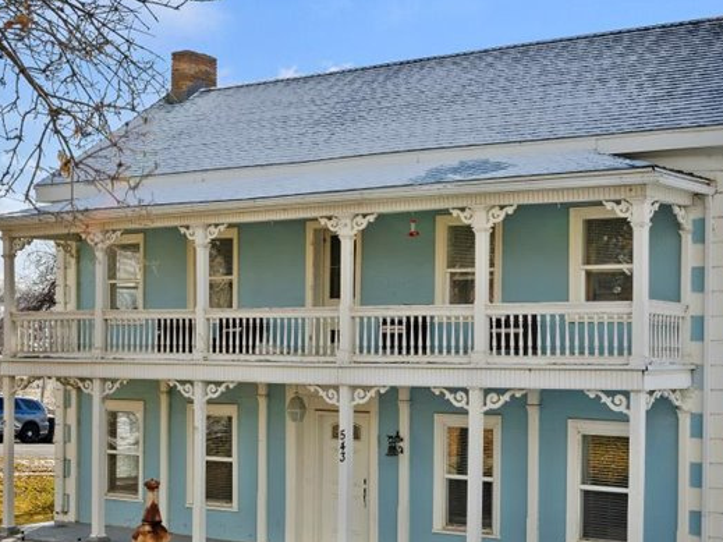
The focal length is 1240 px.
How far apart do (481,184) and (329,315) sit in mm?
3469

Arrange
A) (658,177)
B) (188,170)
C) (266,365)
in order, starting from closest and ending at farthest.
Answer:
(658,177)
(266,365)
(188,170)

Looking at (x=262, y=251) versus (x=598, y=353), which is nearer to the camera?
(x=598, y=353)

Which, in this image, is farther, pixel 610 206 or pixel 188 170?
pixel 188 170

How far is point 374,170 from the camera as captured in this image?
20.0m

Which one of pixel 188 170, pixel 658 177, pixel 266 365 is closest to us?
pixel 658 177

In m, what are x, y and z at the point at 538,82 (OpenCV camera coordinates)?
(2.92, -3.09, 20.45)

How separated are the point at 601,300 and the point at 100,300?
27.7ft

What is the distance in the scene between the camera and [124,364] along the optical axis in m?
20.7

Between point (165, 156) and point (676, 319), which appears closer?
point (676, 319)

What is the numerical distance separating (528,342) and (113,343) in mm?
8132

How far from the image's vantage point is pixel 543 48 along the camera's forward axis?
21607 mm

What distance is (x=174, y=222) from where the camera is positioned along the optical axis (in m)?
20.1

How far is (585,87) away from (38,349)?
1039cm

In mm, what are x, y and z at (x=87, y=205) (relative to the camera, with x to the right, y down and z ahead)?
(-4809, -1136, 22113)

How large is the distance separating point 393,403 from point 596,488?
3643 mm

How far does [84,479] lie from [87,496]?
0.32 metres

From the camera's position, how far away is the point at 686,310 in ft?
55.0

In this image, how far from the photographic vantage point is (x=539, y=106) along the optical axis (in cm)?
1957

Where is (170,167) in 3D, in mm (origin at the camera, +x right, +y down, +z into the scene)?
(-3547, -1910, 23446)

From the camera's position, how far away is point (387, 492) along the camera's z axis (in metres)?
19.2

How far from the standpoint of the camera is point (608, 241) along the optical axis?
17.6m

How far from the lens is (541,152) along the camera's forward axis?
1840 centimetres
